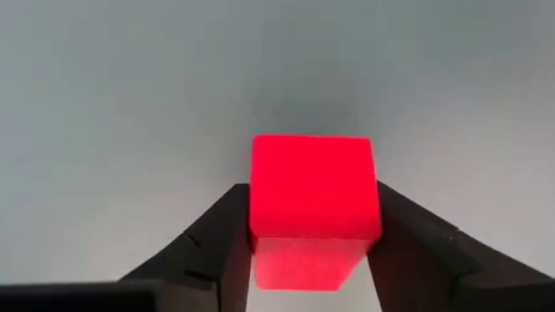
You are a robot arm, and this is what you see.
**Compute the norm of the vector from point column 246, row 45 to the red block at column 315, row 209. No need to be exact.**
approximately 5 cm

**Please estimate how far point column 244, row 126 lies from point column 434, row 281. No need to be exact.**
approximately 7 cm

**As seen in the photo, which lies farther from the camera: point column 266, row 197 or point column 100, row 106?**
point column 100, row 106

